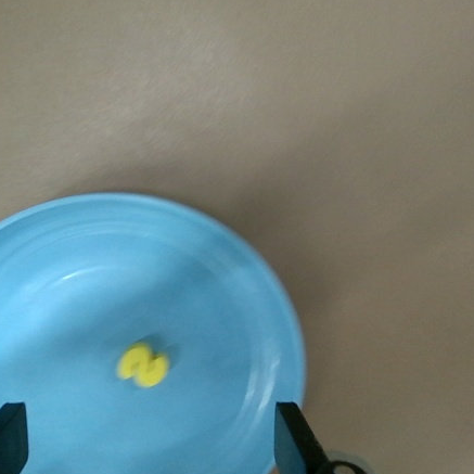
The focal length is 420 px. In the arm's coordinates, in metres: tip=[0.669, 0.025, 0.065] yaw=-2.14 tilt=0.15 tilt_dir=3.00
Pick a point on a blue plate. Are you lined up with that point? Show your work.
Blue plate: at (31, 318)
Where the gripper would land: (152, 342)
Offset right in the image: about -0.062 m
Offset up in the image: about 0.017 m
Image right, in the arm's axes = (cos(yaw), sin(yaw)) = (cos(-2.14), sin(-2.14)) = (-0.539, -0.842)
Image up, in the arm's axes = (-sin(yaw), cos(yaw)) = (0.842, -0.539)
Move = offset right * image right + offset up * image up = -0.062 * (-0.539, -0.842) + 0.017 * (0.842, -0.539) = (0.048, 0.043) m
Target = tip + move = (0.669, 0.025) + (0.048, 0.043) = (0.717, 0.068) m
Distance to move = sqrt(0.048^2 + 0.043^2) = 0.064 m
Lined up (within 0.02 m)? 0.064 >= 0.02, so no
